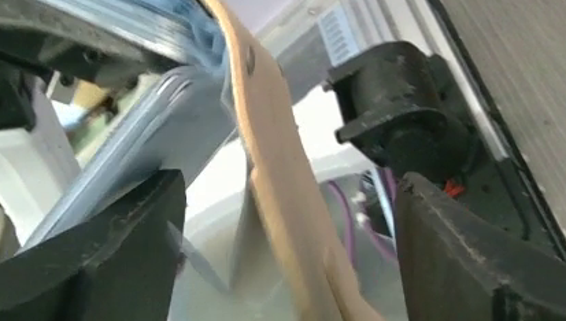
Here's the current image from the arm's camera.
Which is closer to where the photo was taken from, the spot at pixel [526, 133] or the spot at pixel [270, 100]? the spot at pixel [270, 100]
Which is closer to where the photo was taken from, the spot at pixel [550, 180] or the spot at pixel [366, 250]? the spot at pixel [550, 180]
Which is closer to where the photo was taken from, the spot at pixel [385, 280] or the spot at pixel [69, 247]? the spot at pixel [69, 247]
